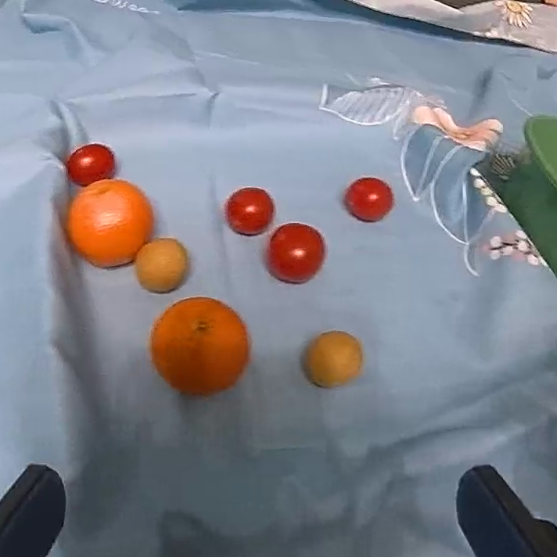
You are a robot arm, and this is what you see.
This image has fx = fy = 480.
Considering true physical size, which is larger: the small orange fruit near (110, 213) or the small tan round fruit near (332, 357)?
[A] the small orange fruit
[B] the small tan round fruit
A
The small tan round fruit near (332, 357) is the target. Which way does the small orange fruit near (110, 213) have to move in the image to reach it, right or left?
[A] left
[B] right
B
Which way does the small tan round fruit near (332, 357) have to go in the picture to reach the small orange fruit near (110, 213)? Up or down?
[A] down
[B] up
B
